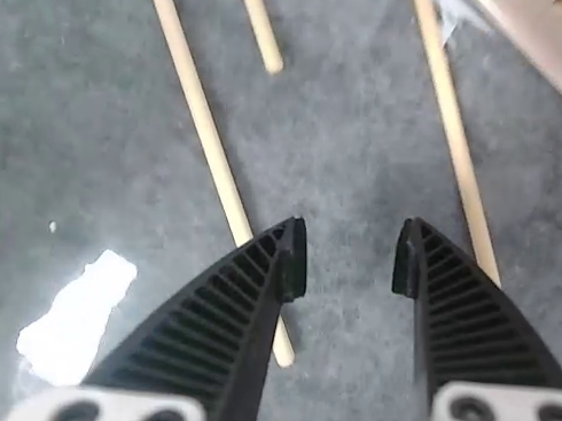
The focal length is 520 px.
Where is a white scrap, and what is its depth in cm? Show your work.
Pixel: (78, 319)
Edges: (33, 373), (136, 268)
Size in the image = √((136 − 33)² + (373 − 268)²) = 147 px
Physical size ≈ 4.7 cm
Depth = focal length × physical size ÷ size in the image = 520 × 4.7 ÷ 147 = 16.6 cm
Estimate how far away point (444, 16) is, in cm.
17.8
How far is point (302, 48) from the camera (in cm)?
17.6
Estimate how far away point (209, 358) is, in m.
0.085
